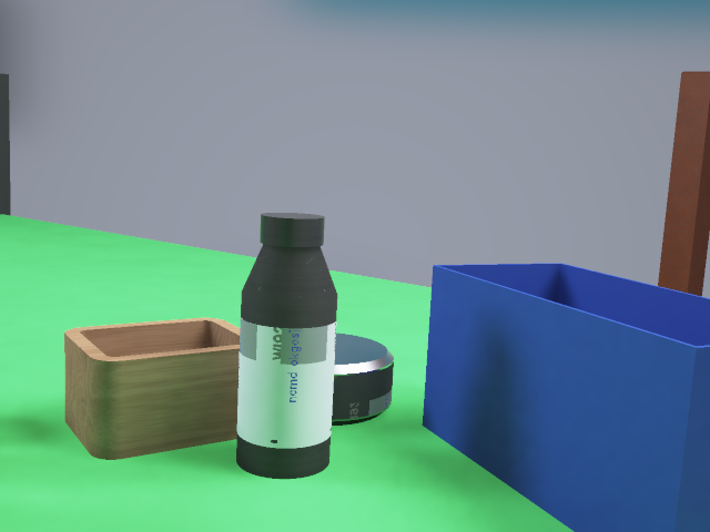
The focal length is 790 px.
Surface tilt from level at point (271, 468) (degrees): 90
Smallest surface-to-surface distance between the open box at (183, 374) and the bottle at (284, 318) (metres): 0.012
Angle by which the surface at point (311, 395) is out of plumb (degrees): 0
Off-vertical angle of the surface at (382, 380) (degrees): 0
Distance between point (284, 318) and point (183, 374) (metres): 0.070
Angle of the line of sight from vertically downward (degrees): 81
